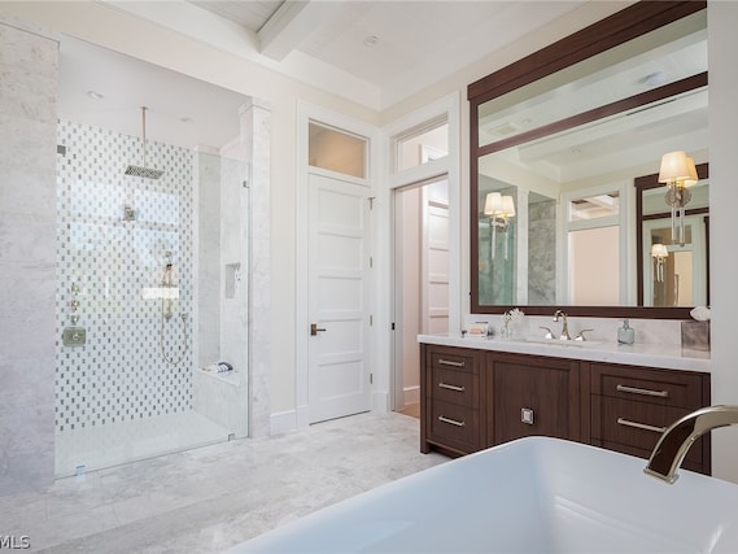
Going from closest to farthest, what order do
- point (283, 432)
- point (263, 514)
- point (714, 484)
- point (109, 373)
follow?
point (714, 484)
point (263, 514)
point (109, 373)
point (283, 432)

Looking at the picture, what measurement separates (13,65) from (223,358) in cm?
243

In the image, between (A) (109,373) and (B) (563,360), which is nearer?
(B) (563,360)

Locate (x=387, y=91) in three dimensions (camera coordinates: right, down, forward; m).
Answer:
(0.18, -1.92, 4.33)

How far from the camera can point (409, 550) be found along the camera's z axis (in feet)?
3.23

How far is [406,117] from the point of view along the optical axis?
163 inches

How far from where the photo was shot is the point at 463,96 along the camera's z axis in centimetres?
362

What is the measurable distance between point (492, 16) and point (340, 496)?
11.8 feet

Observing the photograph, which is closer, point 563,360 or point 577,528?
point 577,528

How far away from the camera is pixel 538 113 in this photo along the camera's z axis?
3.14 meters

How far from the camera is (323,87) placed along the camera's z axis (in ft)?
12.9

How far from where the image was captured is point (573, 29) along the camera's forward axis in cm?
296

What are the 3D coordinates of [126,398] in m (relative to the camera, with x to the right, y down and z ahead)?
(-1.80, 0.90, 3.02)

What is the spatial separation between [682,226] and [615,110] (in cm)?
85

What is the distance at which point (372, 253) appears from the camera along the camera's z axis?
432 cm

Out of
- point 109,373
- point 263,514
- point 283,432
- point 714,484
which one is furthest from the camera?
point 283,432

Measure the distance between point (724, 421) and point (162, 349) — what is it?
3310 mm

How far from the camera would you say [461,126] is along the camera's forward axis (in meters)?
3.63

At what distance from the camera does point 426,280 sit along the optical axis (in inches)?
191

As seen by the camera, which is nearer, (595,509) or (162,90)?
(595,509)

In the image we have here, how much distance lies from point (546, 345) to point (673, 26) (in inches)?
79.5

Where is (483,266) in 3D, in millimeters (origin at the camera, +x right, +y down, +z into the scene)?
(922, -84, 3428)

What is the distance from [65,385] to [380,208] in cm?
305
